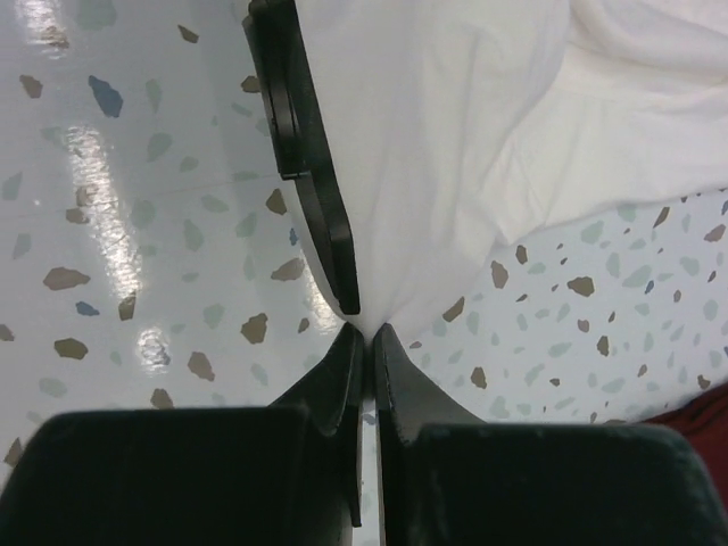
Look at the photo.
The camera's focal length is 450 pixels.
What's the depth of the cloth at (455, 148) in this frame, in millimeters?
About 255 mm
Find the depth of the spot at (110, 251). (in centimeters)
About 23.2 cm
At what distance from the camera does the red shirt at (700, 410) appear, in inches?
About 15.0 in
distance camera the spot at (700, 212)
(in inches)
About 13.2 in
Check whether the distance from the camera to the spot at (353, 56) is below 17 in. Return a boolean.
True
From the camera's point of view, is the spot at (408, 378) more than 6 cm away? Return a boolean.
True
